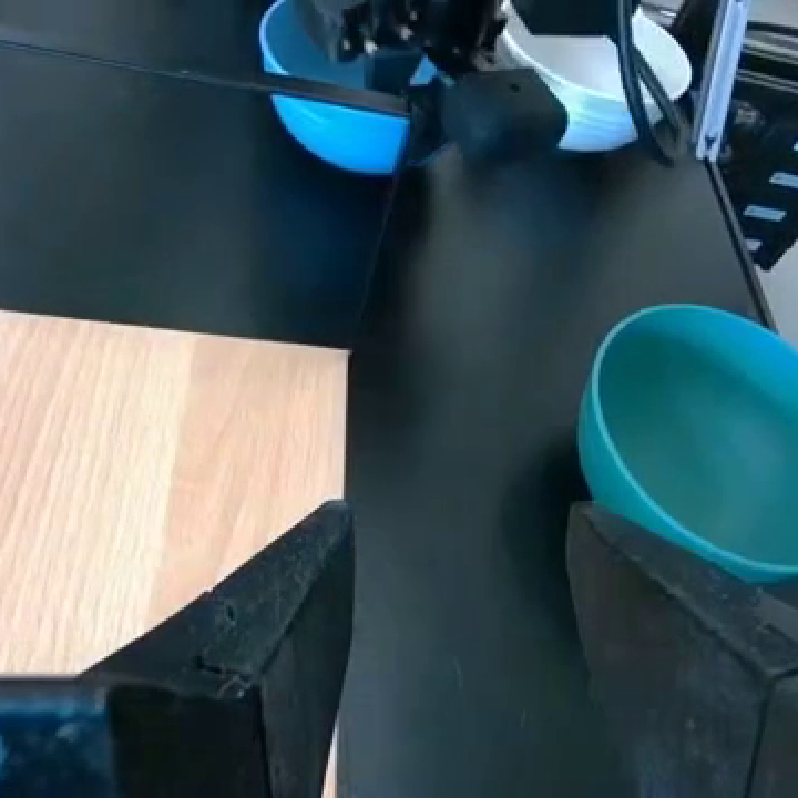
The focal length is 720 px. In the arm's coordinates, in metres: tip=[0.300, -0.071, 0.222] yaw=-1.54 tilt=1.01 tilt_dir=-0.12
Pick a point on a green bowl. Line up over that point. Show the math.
Green bowl: at (725, 440)
Spot straight below the gripper: (298, 782)
Gap right in the image: about 0.223 m
Gap up in the image: about 0.175 m
Image right, in the arm's axes = (cos(yaw), sin(yaw)) = (cos(-1.54), sin(-1.54)) = (0.031, -1.000)
Image up, in the arm's axes = (-sin(yaw), cos(yaw)) = (1.000, 0.031)
Move = gap right * image right + gap up * image up = 0.223 * (0.031, -1.000) + 0.175 * (1.000, 0.031) = (0.182, -0.218) m
Goal = tip + move = (0.300, -0.071) + (0.182, -0.218) = (0.482, -0.289) m
Distance to move = sqrt(0.182^2 + (-0.218)^2) = 0.284 m
Lined up before the move (within 0.02 m)? 0.284 >= 0.02, so no
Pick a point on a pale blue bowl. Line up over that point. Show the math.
Pale blue bowl: at (355, 136)
Spot straight below the gripper: (298, 782)
Gap right in the image: about -0.001 m
Gap up in the image: about 0.328 m
Image right, in the arm's axes = (cos(yaw), sin(yaw)) = (cos(-1.54), sin(-1.54)) = (0.031, -1.000)
Image up, in the arm's axes = (-sin(yaw), cos(yaw)) = (1.000, 0.031)
Move = gap right * image right + gap up * image up = -0.001 * (0.031, -1.000) + 0.328 * (1.000, 0.031) = (0.328, 0.011) m
Goal = tip + move = (0.300, -0.071) + (0.328, 0.011) = (0.628, -0.060) m
Distance to move = sqrt(0.328^2 + 0.011^2) = 0.328 m
Lined up before the move (within 0.02 m)? 0.328 >= 0.02, so no
